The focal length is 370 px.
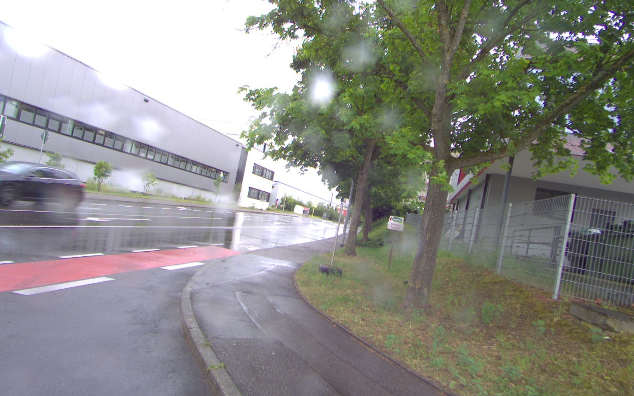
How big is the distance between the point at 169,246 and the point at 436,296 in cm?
766

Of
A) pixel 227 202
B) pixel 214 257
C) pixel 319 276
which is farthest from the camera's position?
pixel 227 202

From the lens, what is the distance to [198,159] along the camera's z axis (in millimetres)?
44600

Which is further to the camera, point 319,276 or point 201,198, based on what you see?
point 201,198

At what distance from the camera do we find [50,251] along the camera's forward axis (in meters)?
7.47

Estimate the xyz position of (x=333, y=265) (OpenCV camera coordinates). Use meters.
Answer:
(0.48, 1.97, 11.01)

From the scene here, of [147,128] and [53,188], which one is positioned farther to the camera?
[147,128]

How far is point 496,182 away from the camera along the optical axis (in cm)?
1762

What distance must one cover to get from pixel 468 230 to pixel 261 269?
6130 millimetres

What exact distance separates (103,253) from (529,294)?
857 cm

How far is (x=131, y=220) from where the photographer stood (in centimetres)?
1584

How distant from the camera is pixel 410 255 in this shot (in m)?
13.6

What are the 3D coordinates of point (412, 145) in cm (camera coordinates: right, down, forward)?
(139, -74, 546)

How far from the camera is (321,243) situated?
21930 millimetres

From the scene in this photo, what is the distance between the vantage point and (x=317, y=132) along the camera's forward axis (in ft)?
18.5

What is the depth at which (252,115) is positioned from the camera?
6.84 metres

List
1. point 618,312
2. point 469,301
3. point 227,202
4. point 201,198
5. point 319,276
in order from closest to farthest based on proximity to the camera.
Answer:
point 618,312 < point 469,301 < point 319,276 < point 201,198 < point 227,202

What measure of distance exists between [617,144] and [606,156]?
1.92 ft

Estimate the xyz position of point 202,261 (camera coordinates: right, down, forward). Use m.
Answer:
(-2.98, 1.59, 9.48)

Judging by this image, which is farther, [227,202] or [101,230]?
[227,202]

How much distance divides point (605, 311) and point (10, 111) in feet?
110

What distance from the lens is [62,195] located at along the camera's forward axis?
1470cm

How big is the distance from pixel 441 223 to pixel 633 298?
9.47 ft
